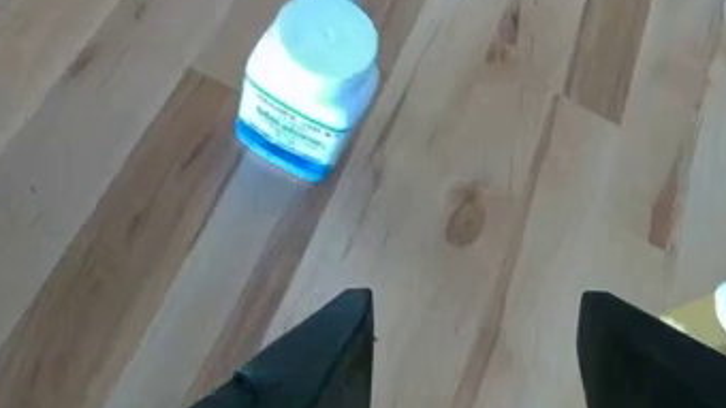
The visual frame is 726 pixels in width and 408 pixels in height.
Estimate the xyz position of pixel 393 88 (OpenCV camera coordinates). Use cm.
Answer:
(1.7, -6.1, 36.4)

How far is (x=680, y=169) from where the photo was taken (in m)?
0.392

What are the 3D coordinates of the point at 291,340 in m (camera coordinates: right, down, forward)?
(-0.009, 0.017, 0.086)

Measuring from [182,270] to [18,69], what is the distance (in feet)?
0.382

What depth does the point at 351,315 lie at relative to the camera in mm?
94

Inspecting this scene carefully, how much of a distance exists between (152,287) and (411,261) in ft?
0.379

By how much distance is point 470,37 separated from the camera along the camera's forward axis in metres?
0.390

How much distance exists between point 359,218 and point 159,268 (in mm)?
92

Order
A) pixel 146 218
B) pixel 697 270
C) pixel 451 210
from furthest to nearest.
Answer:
1. pixel 697 270
2. pixel 451 210
3. pixel 146 218

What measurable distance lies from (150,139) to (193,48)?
0.054 metres

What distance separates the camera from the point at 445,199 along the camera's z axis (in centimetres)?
34.7

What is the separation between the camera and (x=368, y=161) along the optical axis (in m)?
0.344

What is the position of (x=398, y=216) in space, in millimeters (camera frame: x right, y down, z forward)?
(18, 6, 337)

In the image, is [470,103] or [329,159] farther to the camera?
[470,103]

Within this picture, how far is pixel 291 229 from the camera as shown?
12.64 inches

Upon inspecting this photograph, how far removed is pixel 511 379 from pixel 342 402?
25.9 centimetres

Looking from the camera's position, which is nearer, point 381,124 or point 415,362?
point 415,362

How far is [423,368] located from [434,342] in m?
0.013

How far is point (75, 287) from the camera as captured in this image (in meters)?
0.291

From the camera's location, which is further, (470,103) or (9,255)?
(470,103)

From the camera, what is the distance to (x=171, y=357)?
289 millimetres

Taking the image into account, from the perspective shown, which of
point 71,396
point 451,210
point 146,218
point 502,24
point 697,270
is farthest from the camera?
point 502,24

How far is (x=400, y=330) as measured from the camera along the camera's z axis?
316mm
